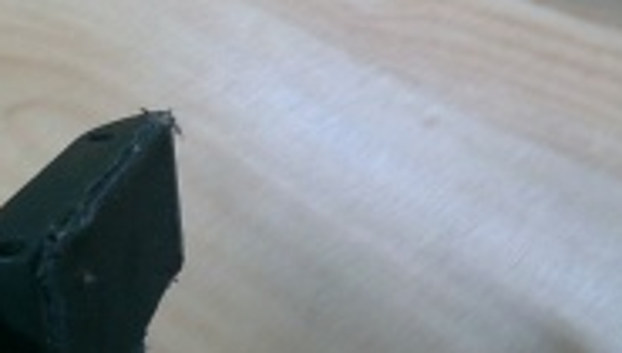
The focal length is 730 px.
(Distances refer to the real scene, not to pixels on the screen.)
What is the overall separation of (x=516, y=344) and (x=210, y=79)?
3.01 inches

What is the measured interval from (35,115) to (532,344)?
10.1cm

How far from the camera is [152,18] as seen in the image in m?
0.154

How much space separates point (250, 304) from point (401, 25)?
6.5cm

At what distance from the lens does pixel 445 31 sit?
149 millimetres

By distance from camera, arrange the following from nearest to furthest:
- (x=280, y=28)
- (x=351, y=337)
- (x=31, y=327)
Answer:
(x=31, y=327) → (x=351, y=337) → (x=280, y=28)

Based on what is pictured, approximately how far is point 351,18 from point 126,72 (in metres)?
0.047

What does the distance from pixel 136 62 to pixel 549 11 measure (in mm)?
87

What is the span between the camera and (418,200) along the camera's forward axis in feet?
0.435

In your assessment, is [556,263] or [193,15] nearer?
[556,263]

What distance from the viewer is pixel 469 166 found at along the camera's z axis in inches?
5.32

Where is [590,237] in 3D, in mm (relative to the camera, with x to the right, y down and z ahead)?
(50, 11, 128)

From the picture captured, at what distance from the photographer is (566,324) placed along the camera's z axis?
0.398 feet

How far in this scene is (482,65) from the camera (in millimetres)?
145

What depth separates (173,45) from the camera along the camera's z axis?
0.495 feet

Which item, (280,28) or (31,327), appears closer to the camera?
(31,327)

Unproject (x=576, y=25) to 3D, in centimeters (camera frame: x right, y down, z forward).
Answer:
(5.6, -3.2, 14.9)

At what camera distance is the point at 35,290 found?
67 millimetres

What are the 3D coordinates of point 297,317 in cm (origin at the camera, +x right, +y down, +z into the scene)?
(-0.2, 2.3, 12.4)

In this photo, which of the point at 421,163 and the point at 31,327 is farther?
the point at 421,163

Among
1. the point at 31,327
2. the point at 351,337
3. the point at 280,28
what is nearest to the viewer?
the point at 31,327

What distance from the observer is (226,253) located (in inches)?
5.13

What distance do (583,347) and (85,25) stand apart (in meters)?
0.115
